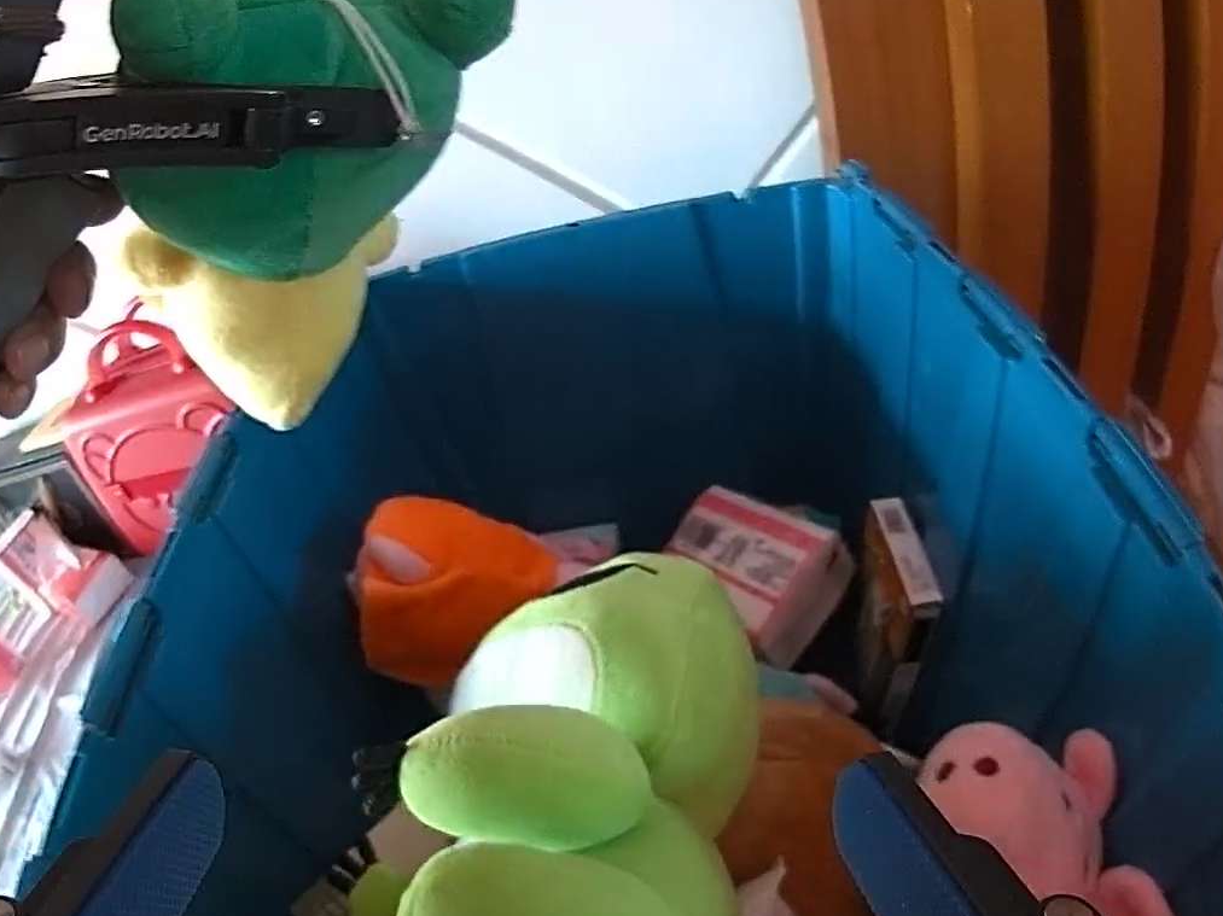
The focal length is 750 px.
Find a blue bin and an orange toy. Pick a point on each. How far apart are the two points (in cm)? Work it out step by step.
Blue bin: at (665, 318), depth ≈ 51.0 cm
Orange toy: at (449, 585), depth ≈ 41.3 cm
Difference in the image plane ≈ 23.2 cm
Depth difference = 51.0 - 41.3 = 9.7 cm
Distance = √(difference in the image plane² + depth difference²) = √(23.2² + 9.7²) = 25.1 cm
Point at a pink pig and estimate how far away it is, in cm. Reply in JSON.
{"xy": [1014, 801], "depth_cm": 17.5}
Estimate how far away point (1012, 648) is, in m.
0.287
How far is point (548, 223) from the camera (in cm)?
72.7
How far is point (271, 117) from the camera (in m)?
0.153
